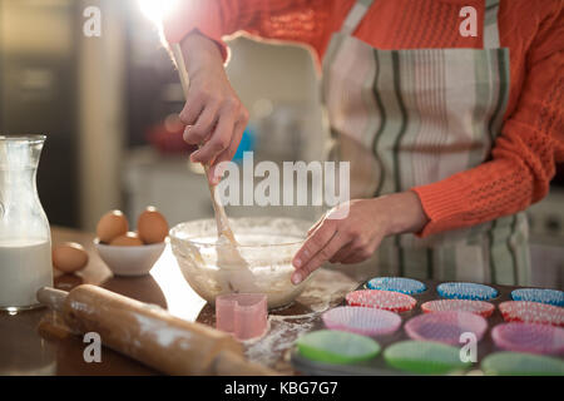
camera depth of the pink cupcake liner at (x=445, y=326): 96.7 cm
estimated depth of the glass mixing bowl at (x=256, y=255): 110.1 cm
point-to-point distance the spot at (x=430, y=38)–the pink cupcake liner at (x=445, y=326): 55.5 cm
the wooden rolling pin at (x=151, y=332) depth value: 93.7 cm
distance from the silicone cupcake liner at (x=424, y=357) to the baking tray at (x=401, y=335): 6.8 cm
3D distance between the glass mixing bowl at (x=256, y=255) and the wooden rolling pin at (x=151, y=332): 20.4 cm
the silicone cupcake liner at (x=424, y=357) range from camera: 89.4 cm
